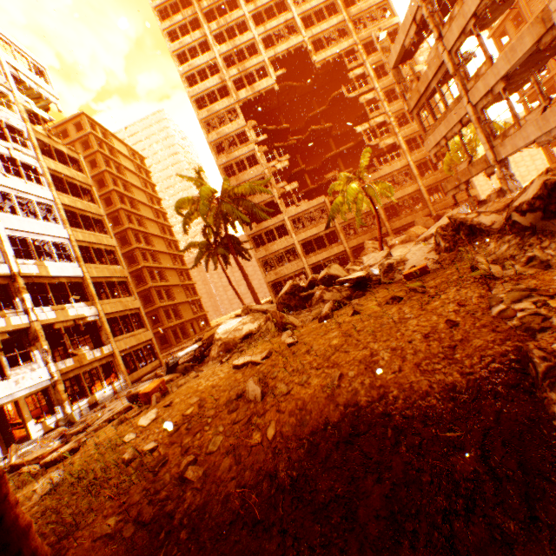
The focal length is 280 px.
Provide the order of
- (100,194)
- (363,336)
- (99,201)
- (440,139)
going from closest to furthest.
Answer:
1. (363,336)
2. (440,139)
3. (99,201)
4. (100,194)

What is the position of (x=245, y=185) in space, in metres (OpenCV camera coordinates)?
(-2.35, -6.66, 20.02)

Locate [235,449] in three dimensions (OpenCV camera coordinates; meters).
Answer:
(-0.66, 2.71, 4.38)

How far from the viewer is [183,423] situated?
5.51 meters

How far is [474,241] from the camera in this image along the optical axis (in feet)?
21.0

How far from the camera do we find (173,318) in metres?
41.6

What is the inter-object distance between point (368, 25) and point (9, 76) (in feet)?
123

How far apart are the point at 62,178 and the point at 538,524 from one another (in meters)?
29.9

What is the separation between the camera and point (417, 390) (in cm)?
367

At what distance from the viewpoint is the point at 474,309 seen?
4387 millimetres

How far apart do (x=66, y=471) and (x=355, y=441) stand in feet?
19.0

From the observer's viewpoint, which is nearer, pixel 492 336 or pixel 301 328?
pixel 492 336

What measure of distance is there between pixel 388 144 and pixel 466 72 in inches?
732

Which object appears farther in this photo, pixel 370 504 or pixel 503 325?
pixel 503 325

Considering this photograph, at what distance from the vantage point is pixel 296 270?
106 feet

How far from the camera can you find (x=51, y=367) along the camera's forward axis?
15125mm

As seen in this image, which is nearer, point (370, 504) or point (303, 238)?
point (370, 504)

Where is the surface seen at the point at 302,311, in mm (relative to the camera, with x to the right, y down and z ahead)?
(848, 1146, 9523)

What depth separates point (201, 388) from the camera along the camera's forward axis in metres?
6.39

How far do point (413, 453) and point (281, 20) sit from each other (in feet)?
141

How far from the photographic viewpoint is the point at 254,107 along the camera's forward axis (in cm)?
3541

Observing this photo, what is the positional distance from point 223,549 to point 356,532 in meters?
1.63

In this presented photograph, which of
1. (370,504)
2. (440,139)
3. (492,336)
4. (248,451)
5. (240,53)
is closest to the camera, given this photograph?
(370,504)
